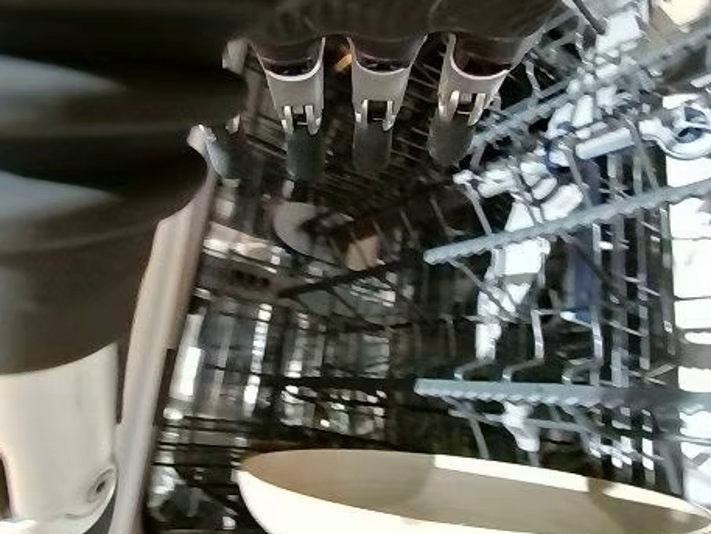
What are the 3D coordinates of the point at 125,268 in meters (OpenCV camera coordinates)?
(-0.033, 0.000, 0.067)

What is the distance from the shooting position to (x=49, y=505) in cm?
9.1

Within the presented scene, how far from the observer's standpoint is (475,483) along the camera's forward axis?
0.935 feet

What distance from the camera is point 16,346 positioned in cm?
6.3

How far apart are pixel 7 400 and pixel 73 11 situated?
0.057 meters

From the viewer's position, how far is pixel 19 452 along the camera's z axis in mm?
79

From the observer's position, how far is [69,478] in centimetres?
9.0

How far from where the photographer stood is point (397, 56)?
13.1 cm

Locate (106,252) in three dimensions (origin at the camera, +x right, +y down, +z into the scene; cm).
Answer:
(-3.3, -0.2, 6.2)

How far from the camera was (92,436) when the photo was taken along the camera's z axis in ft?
0.290

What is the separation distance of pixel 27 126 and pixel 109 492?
0.311 feet

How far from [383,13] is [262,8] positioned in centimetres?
2.6

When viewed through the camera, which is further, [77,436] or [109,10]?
[77,436]

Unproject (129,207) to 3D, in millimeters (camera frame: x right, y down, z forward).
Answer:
(-28, -7, 58)

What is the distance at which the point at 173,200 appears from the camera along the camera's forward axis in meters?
0.066

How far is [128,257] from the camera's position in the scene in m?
0.067

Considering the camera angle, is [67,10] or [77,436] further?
[77,436]

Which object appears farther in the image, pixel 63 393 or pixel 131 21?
pixel 63 393
